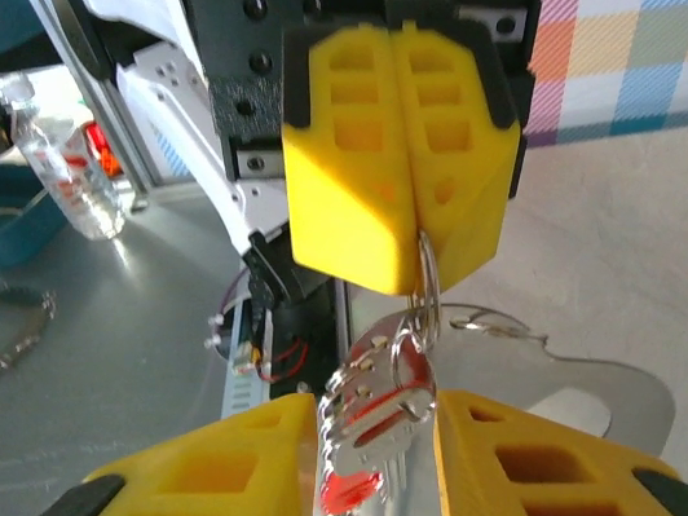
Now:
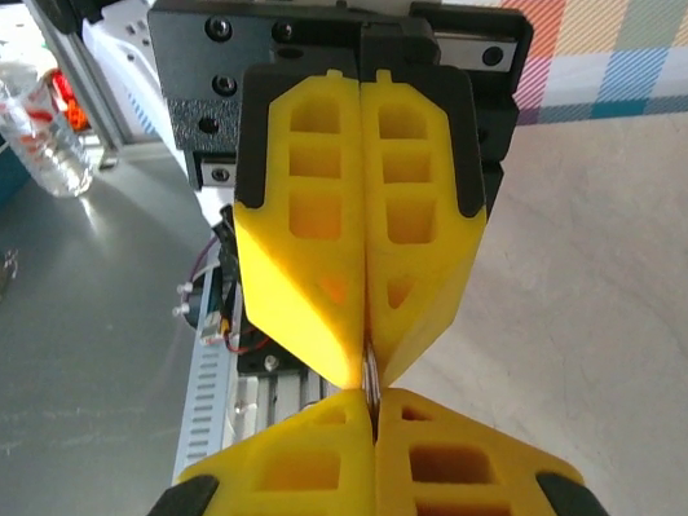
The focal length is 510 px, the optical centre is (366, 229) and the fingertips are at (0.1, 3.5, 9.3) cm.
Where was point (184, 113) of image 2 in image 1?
[222, 95]
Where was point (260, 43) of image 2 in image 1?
[293, 17]
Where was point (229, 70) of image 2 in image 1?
[265, 46]
